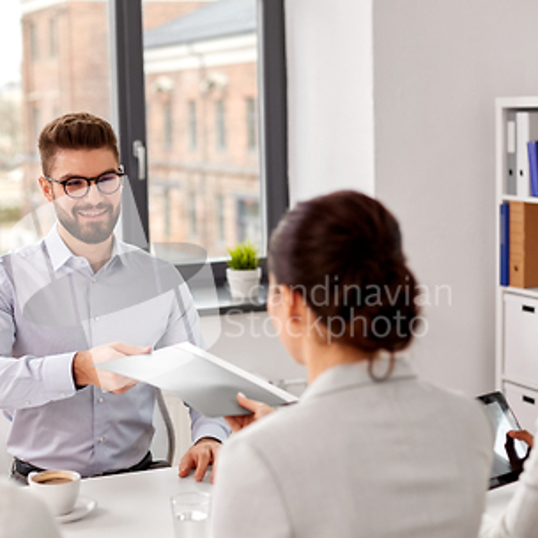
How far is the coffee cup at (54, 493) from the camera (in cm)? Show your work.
Endpoints: (27, 484), (80, 484)
Actual size ≈ 9.4 cm
Size in pixels = 80 - 27 = 53 px
Focal length ≈ 910 px
Distance from the camera = focal length × actual size / size in pixels = 910 × 9.4 / 53 = 161.4 cm
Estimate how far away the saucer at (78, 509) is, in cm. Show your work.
Endpoints: (60, 523), (90, 497)
Actual size ≈ 7.3 cm
Size in pixels = √((90 - 60)² + (523 - 497)²) = 40 px
Distance from the camera = focal length × actual size / size in pixels = 910 × 7.3 / 40 = 166.1 cm
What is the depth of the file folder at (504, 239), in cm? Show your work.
Endpoints: (504, 202), (504, 285)
Actual size ≈ 30.5 cm
Size in pixels = 285 - 202 = 83 px
Distance from the camera = focal length × actual size / size in pixels = 910 × 30.5 / 83 = 334.4 cm
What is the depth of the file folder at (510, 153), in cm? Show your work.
Endpoints: (510, 113), (510, 195)
Actual size ≈ 29.5 cm
Size in pixels = 195 - 113 = 82 px
Distance from the camera = focal length × actual size / size in pixels = 910 × 29.5 / 82 = 327.4 cm
